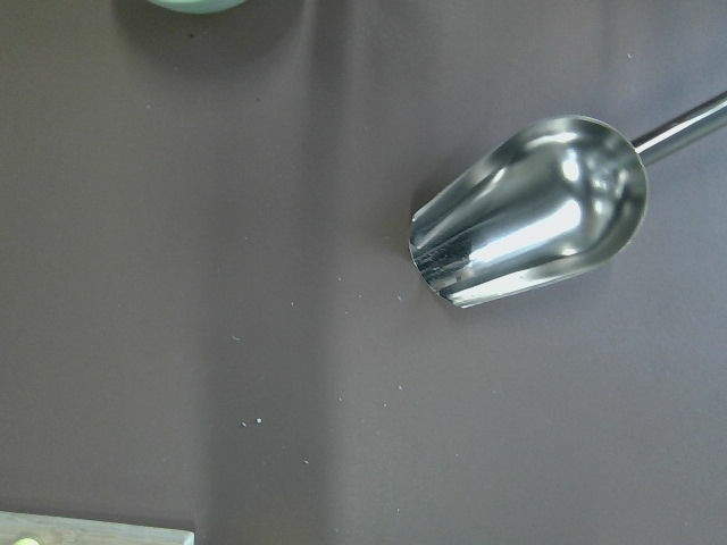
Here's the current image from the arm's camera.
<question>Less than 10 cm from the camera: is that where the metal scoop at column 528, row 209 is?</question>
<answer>no</answer>
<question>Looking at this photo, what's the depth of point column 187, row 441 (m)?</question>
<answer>0.375</answer>
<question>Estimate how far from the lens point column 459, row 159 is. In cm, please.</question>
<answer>36.0</answer>
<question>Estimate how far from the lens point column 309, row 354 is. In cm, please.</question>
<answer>36.9</answer>
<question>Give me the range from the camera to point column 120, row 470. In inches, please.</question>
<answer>14.9</answer>
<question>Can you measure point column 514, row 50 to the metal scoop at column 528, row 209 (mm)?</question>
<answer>112</answer>
